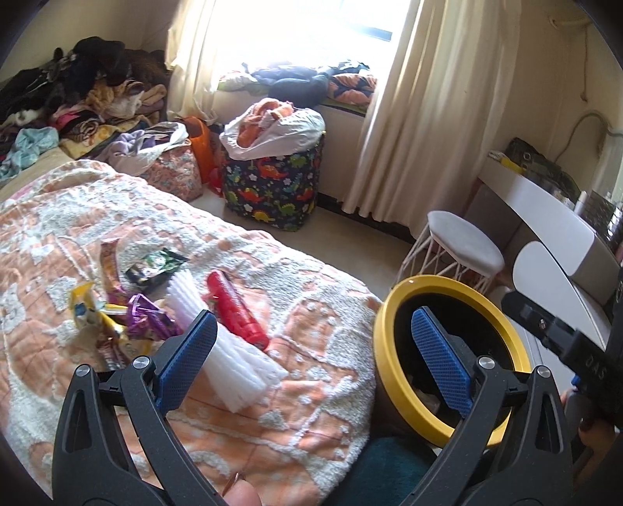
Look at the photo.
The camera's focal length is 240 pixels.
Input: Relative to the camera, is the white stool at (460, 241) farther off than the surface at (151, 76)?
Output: No
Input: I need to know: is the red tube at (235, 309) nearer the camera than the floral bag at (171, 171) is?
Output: Yes
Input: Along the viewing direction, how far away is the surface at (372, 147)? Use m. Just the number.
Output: 1.103
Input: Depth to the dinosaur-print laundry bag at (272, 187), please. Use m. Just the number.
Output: 1.086
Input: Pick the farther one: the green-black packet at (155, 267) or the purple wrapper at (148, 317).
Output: green-black packet
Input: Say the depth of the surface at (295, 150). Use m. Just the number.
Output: 0.984
